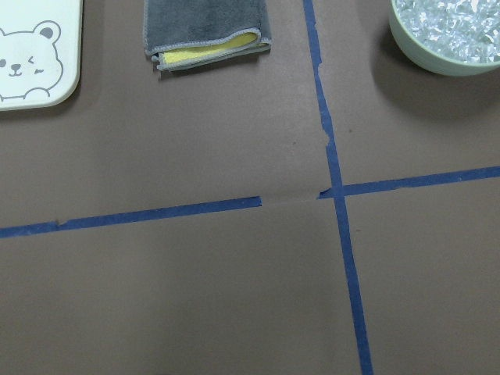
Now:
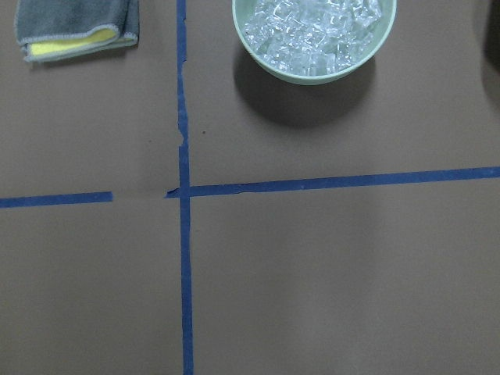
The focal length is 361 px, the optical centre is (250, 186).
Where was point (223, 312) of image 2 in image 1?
[397, 314]
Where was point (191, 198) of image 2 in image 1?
[346, 197]
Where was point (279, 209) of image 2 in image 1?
[440, 203]
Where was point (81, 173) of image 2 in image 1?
[225, 180]
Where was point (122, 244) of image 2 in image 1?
[277, 250]
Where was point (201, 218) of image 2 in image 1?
[360, 217]
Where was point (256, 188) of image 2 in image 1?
[413, 183]
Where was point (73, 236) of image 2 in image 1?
[223, 245]
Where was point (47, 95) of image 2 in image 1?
[180, 103]
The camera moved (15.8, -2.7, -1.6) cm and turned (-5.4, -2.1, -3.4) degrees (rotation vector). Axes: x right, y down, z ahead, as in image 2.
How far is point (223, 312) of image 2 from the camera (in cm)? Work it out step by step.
Match in image 1: (397, 314)
Lens distortion: small
Corrected for the turn = (397, 314) rotated by (5.4, 2.1, 3.4) degrees = (401, 287)
Shift in x = 401 − 223 = 178 px
Pixels from centre = 401 − 250 = 151 px
Depth = (focal length × move right − pixels from centre × move ahead) ÷ shift = (361 × 15.8 − 151 × (-1.6)) ÷ 178 = (5703.8 − (-241.6)) ÷ 178 = 5945.4 ÷ 178 = 33.4 cm
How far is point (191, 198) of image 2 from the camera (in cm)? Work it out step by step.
Match in image 1: (346, 197)
Lens distortion: small
Corrected for the turn = (346, 197) rotated by (5.4, 2.1, 3.4) degrees = (361, 169)
Shift in x = 361 − 191 = 170 px
Pixels from centre = 361 − 250 = 111 px
Depth = (focal length × move right − pixels from centre × move ahead) ÷ shift = (361 × 15.8 − 111 × (-1.6)) ÷ 170 = (5703.8 − (-177.6)) ÷ 170 = 5881.4 ÷ 170 = 34.6 cm
